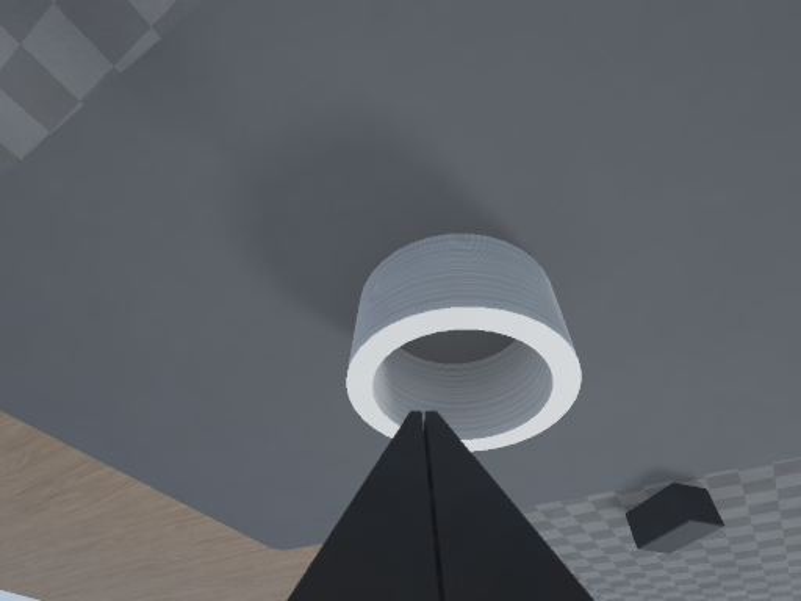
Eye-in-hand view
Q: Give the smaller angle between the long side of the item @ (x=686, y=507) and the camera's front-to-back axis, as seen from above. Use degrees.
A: ~12°
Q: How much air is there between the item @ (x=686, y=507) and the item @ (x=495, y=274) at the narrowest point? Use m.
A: ~0.196 meters
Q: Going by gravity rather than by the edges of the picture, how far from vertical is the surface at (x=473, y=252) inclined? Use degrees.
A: ~0°
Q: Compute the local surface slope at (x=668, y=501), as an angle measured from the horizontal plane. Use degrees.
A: ~90°
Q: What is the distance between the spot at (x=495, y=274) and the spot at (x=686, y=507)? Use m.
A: ~0.274 meters
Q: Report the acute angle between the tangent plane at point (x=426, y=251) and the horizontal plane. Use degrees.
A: ~90°
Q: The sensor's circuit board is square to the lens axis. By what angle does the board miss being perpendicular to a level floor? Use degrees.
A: ~49°
